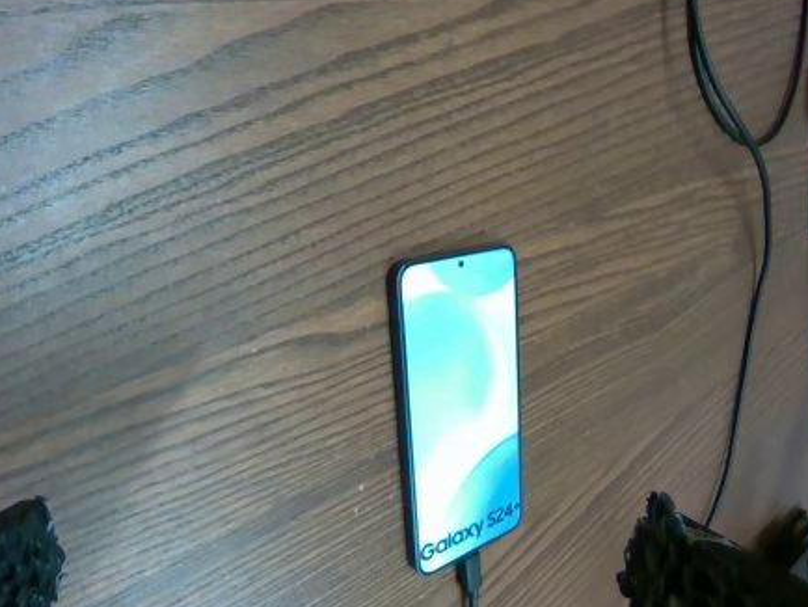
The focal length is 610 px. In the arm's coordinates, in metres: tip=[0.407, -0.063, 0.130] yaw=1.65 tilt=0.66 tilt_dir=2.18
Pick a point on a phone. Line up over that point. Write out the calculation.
Phone: at (455, 291)
Where the gripper would land: (125, 370)
Gap right in the picture: about 0.147 m
Gap up in the picture: about 0.022 m
Picture right, in the arm's axes = (cos(yaw), sin(yaw)) = (cos(1.65), sin(1.65)) = (-0.079, 0.997)
Picture up, in the arm's axes = (-sin(yaw), cos(yaw)) = (-0.997, -0.079)
Move = gap right * picture right + gap up * picture up = 0.147 * (-0.079, 0.997) + 0.022 * (-0.997, -0.079) = (-0.034, 0.145) m
Target = tip + move = (0.407, -0.063) + (-0.034, 0.145) = (0.373, 0.082) m
Length of the move = sqrt((-0.034)^2 + 0.145^2) = 0.149 m
Lined up to begin with (within 0.02 m)? 0.149 >= 0.02, so no
